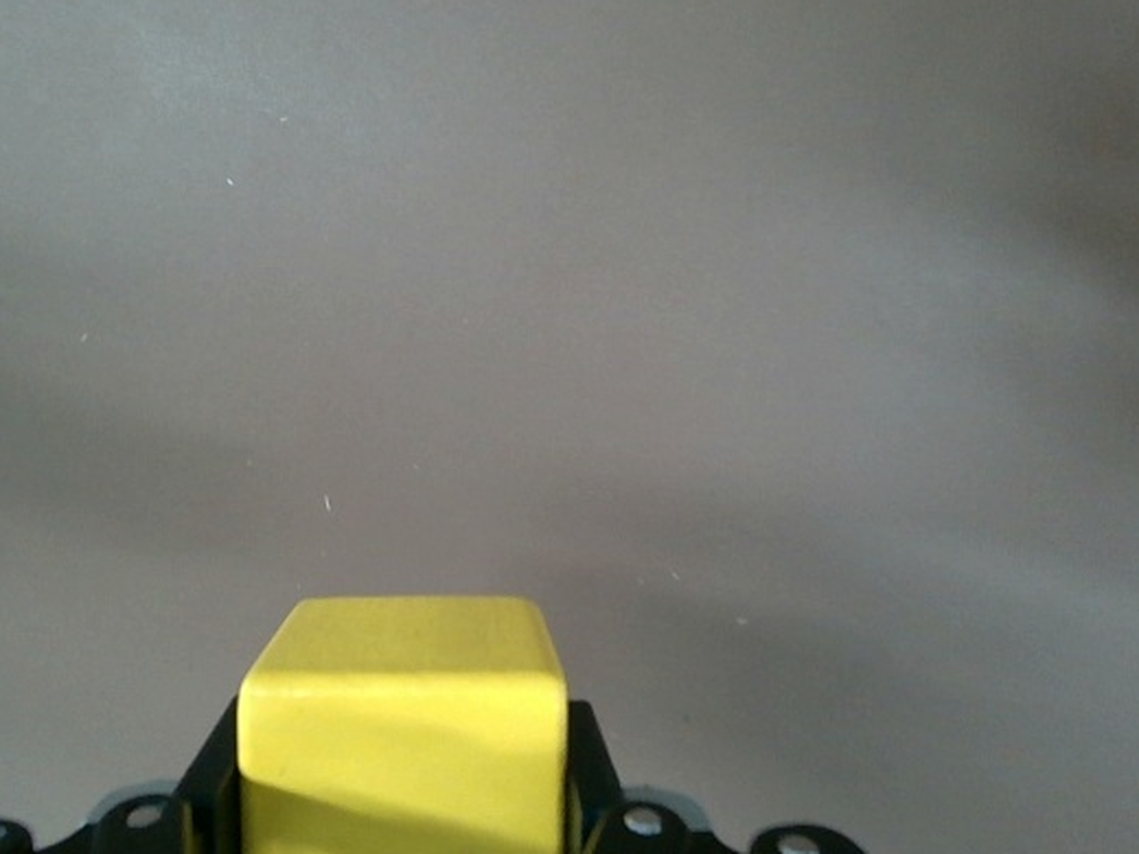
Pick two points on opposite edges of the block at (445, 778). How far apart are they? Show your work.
Actual size: about 4.9 cm
Edges: (244, 778), (561, 778)
Size in the image = 561 - 244 = 317 px
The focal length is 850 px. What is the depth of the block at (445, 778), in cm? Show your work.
Depth = focal length * actual size / size in the image = 850 * 4.9 / 317 = 13.1 cm
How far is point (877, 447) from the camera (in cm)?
35.7
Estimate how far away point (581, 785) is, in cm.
12.7
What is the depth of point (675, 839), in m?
0.11
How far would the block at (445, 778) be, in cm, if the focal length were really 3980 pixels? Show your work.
Depth = focal length * actual size / size in the image = 3980 * 4.9 / 317 = 61.5 cm
